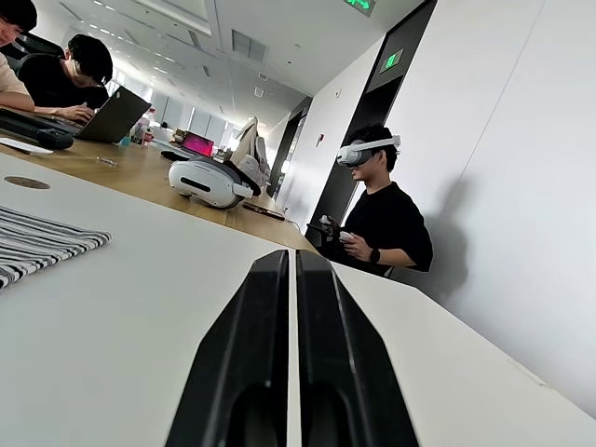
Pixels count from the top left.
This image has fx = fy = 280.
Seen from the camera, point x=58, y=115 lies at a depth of 49 inches.
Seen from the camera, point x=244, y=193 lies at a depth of 32 inches.
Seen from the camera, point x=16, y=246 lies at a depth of 10 inches.
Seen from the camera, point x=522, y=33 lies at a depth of 46 inches.
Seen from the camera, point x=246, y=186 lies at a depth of 32 inches.
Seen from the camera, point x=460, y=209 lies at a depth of 47 inches.
